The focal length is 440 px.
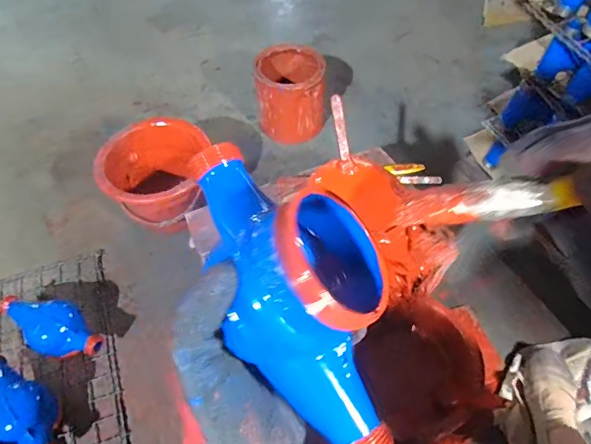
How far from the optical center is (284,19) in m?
1.48

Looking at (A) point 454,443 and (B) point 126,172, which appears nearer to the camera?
(A) point 454,443

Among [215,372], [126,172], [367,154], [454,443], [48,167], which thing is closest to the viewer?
[215,372]

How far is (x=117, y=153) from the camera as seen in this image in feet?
3.03

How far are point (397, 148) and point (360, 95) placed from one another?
0.21 meters

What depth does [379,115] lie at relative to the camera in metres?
1.19

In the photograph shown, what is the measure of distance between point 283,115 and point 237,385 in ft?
2.88

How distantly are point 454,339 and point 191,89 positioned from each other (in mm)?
982

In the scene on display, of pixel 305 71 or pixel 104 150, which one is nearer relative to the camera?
pixel 104 150

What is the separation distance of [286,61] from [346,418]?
40.18 inches

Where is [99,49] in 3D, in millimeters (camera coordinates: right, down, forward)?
(-623, -550, 1442)

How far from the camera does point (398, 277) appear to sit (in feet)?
2.11

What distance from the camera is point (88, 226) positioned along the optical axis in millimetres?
1045

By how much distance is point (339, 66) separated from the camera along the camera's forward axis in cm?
125.4

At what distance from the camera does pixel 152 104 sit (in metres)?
1.24

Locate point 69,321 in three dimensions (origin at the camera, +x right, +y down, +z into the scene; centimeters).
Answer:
(-39.7, 17.5, 79.9)

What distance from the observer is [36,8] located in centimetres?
147.1

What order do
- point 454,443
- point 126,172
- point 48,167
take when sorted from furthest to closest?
1. point 48,167
2. point 126,172
3. point 454,443

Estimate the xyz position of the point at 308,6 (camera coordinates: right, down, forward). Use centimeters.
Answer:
(4.4, -71.5, 146.5)

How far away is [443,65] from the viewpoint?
1.28 metres

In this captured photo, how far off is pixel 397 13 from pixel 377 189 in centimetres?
92.4

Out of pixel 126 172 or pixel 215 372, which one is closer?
pixel 215 372

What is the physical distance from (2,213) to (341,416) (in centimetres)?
103.4
